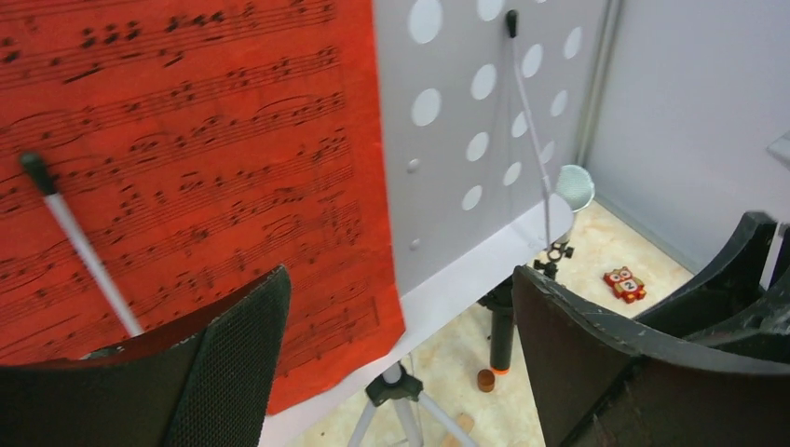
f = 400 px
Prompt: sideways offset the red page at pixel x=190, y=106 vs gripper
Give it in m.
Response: left by 0.07 m

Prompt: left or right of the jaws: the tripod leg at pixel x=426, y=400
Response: right

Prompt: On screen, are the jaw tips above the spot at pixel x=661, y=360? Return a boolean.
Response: true

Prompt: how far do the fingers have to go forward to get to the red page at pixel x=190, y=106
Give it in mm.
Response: 35 mm

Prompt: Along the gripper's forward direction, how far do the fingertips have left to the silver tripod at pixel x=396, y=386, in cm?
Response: 6 cm

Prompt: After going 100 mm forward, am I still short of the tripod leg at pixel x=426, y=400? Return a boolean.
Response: false

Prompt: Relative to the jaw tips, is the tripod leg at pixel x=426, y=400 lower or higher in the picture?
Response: lower

